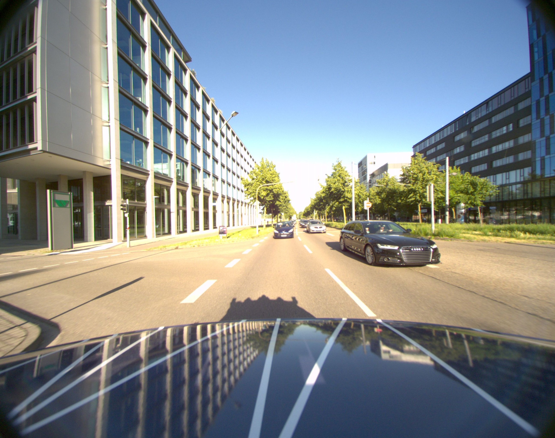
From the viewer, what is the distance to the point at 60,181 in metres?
19.9

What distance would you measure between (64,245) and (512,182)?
68943mm

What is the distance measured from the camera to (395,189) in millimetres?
37182

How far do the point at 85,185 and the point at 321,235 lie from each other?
2306 centimetres

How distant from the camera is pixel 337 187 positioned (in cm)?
2793

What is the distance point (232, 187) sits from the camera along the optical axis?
47854mm

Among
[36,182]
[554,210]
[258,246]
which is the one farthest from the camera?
[554,210]

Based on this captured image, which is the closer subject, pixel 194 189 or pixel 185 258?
pixel 185 258

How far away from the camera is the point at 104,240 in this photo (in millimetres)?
20477

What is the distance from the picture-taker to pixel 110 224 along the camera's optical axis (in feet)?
66.9

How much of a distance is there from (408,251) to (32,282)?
38.5 feet

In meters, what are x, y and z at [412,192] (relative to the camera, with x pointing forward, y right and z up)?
(29.55, 20.29, 4.33)

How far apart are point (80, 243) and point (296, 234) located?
20.3 metres

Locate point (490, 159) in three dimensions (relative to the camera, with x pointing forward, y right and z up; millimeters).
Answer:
(43686, 47405, 13772)

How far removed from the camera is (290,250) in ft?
35.8

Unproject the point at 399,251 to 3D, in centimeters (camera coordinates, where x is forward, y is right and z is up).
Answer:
(590, 365, -91)

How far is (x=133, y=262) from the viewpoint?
879cm

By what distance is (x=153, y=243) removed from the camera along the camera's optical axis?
17.4 meters

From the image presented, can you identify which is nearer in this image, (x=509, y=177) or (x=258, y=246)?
(x=258, y=246)

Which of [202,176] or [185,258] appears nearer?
[185,258]

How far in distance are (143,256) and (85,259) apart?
110 inches

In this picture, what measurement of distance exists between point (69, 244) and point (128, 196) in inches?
864

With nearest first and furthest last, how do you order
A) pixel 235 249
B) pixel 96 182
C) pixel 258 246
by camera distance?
pixel 235 249 < pixel 258 246 < pixel 96 182
